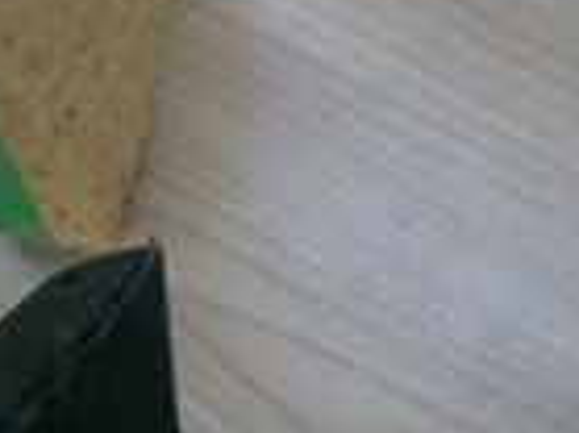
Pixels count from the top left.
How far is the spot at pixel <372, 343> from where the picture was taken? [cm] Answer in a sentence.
From where the picture was taken, the spot at pixel <372, 343> is about 16.1 centimeters away.
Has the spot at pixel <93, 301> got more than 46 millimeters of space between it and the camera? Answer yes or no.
Yes
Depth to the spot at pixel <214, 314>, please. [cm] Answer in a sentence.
Relative to the camera, the spot at pixel <214, 314> sits at a depth of 16.6 centimeters.
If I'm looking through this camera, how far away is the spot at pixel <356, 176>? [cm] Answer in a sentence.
In camera coordinates, the spot at pixel <356, 176> has a depth of 17.0 centimeters.
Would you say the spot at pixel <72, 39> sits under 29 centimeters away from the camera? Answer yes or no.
Yes
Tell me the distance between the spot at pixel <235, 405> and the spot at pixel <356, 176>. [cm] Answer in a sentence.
The direct distance between the spot at pixel <235, 405> and the spot at pixel <356, 176> works out to 4.7 centimeters.
